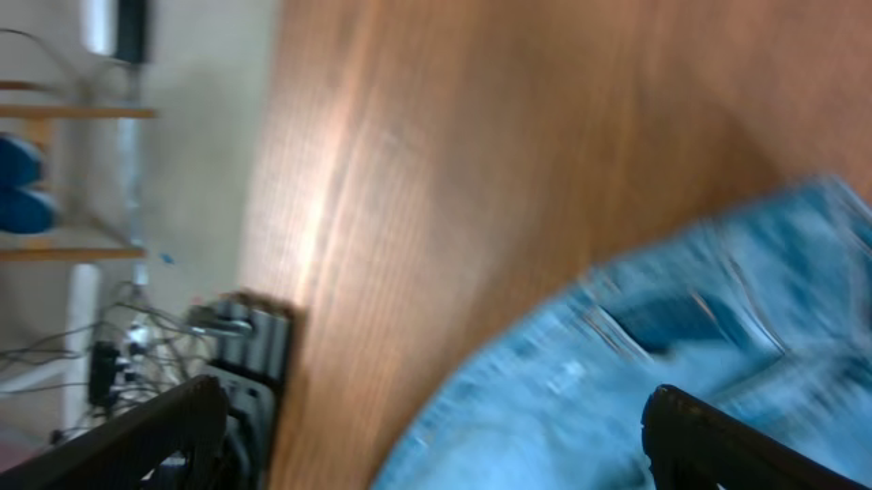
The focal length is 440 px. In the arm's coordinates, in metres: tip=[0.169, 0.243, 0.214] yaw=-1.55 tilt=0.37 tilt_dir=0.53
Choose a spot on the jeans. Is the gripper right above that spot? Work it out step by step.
Jeans: pixel (725, 313)
Going straight down, the gripper lands at: (495, 250)
Offset right in the picture ≈ 0.144 m
Offset up in the picture ≈ -0.031 m
Picture right, in the arm's axes = (cos(yaw), sin(yaw)) = (cos(-1.55), sin(-1.55)) = (0.021, -1.000)
Picture up, in the arm's axes = (-sin(yaw), cos(yaw)) = (1.000, 0.021)
Move = offset right · picture right + offset up · picture up = 0.144 · (0.021, -1.000) + (-0.031) · (1.000, 0.021) = (-0.028, -0.145) m
Goal = tip + move = (0.169, 0.243) + (-0.028, -0.145) = (0.141, 0.098) m
Distance to move = √((-0.028)² + (-0.145)²) = 0.148 m
Lined up (within 0.02 m)? 0.148 ≥ 0.02, so no
